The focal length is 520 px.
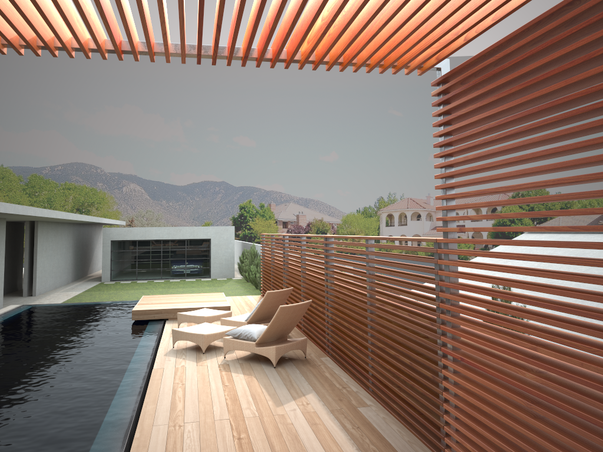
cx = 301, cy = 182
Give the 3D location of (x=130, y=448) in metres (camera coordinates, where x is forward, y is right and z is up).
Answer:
(4.82, -1.58, -2.46)

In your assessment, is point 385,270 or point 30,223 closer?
point 385,270

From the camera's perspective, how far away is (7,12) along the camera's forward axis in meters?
3.02

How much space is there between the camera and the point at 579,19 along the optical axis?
2737 mm

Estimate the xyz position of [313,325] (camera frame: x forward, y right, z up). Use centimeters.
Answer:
(845, 20, -232)

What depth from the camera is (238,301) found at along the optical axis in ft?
44.2

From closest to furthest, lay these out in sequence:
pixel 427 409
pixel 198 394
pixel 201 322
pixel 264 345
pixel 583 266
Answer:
pixel 427 409 < pixel 198 394 < pixel 264 345 < pixel 201 322 < pixel 583 266

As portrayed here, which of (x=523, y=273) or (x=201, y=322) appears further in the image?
(x=201, y=322)

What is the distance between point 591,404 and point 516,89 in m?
1.78

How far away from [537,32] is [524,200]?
3.21ft

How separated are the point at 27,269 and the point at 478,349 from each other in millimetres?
21019

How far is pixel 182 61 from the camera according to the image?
151 inches

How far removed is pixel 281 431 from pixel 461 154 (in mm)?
2941

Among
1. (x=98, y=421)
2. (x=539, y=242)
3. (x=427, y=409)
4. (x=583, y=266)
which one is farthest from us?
(x=583, y=266)

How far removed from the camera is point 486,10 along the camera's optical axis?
3092 millimetres

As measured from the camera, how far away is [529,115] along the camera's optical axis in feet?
10.1

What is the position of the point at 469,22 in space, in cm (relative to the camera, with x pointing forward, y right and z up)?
(328, 106, 101)

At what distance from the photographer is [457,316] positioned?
4007 millimetres

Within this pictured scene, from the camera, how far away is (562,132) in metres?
2.78

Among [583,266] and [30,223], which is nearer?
[583,266]

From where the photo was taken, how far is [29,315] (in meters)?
11.7

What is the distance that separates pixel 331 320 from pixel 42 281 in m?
18.0

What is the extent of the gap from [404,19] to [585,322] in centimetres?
198
